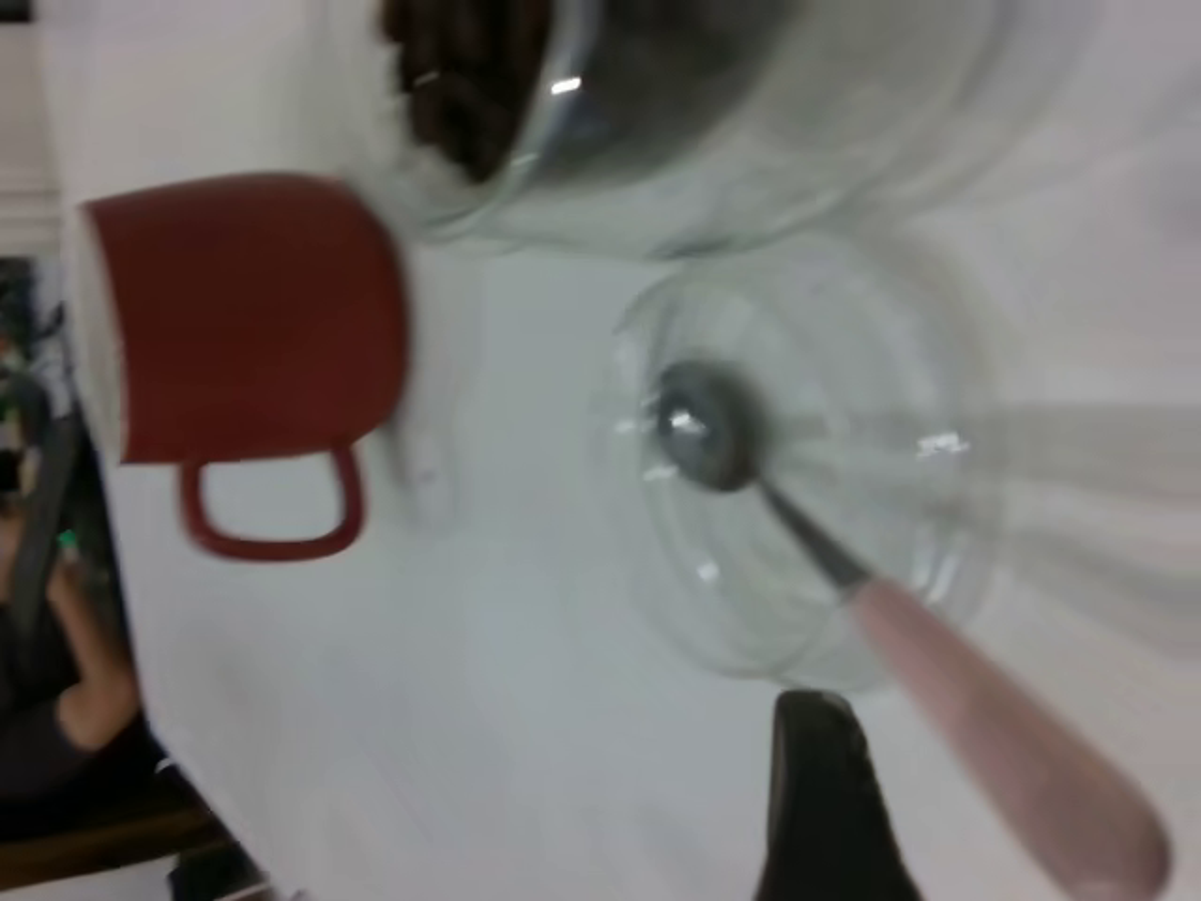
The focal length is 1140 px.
<question>Along the viewing direction, how far away is the red cup? A rough figure will do.</question>
<answer>332 millimeters</answer>
<question>Tell me how wide the red cup is. A rough figure will do.</question>
<answer>110 millimeters</answer>
